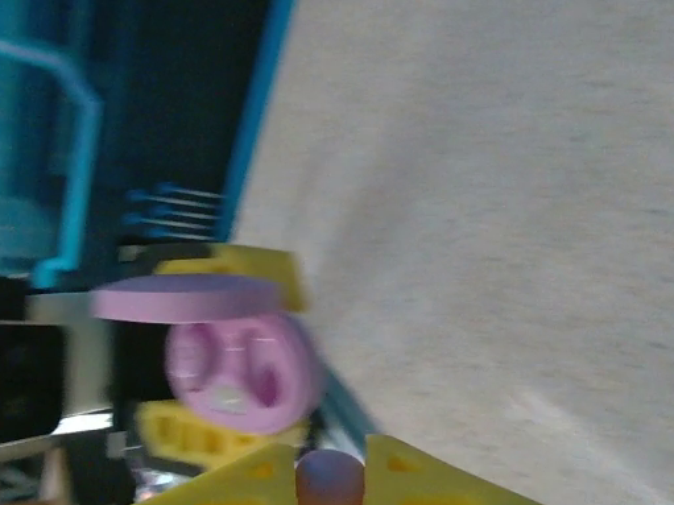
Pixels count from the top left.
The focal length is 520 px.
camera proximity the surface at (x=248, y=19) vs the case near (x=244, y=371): case near (x=244, y=371)
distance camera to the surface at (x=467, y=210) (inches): 16.1
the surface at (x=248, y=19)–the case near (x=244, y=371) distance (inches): 27.4
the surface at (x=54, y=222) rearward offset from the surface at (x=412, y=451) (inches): 25.0
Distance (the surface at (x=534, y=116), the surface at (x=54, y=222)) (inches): 25.3
